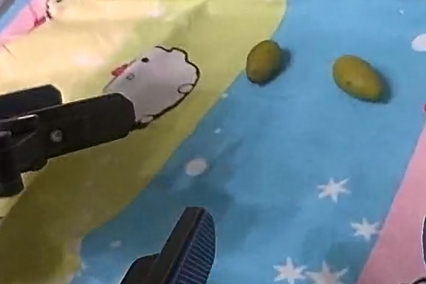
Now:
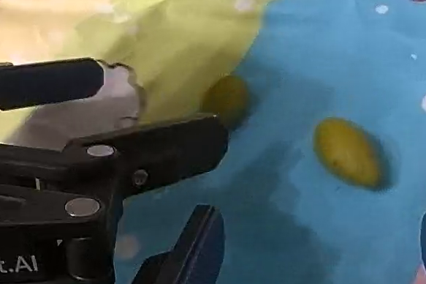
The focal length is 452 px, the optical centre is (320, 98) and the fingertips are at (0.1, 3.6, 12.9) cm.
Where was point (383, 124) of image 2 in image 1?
[382, 59]
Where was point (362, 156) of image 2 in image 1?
[368, 79]
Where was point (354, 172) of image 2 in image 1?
[362, 90]
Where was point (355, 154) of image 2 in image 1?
[363, 78]
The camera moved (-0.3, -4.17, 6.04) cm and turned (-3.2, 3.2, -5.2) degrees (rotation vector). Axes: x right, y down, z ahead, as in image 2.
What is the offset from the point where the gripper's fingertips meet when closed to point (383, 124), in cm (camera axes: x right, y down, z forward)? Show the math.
Match in image 1: (382, 59)
Lens distortion: small
Without the rotation = (382, 59) rotated by (3.2, -3.2, 5.2) degrees = (361, 38)
Shift in y = 38 - 124 = -86 px
Pixels from centre = 38 - 98 = -60 px
Depth = (focal length * move down - pixels from centre * move ahead) / shift = (452 * (-4.17) - (-60) * 6.04) / (-86) = (-1884.84 - (-362.4)) / (-86) = -1522.44 / (-86) = 17.7 cm
Right of the camera = (x - centre x) * depth / focal length = (383 - 320) * 17.7 / 452 = 2.5 cm
Down from the camera = (y - centre y) * depth / focal length = (124 - 98) * 17.7 / 452 = 1.0 cm
Offset = (right, down, depth) - fingertips = (2.5, 1.0, 17.7) - (0.1, 3.6, 12.9) = (2.4, -2.6, 4.8) cm
Is that point where the fingertips would close? no
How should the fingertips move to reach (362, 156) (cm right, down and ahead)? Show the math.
Match in image 1: (368, 79)
Lens distortion: small
Without the rotation = (368, 79) rotated by (3.2, -3.2, 5.2) degrees = (345, 57)
Shift in y = 57 - 156 = -99 px
Pixels from centre = 57 - 98 = -41 px
Depth = (focal length * move down - pixels from centre * move ahead) / shift = (452 * (-4.17) - (-41) * 6.04) / (-99) = (-1884.84 - (-247.64)) / (-99) = -1637.2 / (-99) = 16.5 cm
Right of the camera = (x - centre x) * depth / focal length = (362 - 320) * 16.5 / 452 = 1.5 cm
Down from the camera = (y - centre y) * depth / focal length = (156 - 98) * 16.5 / 452 = 2.1 cm
Offset = (right, down, depth) - fingertips = (1.5, 2.1, 16.5) - (0.1, 3.6, 12.9) = (1.4, -1.5, 3.6) cm
Is that point where the fingertips would close? no
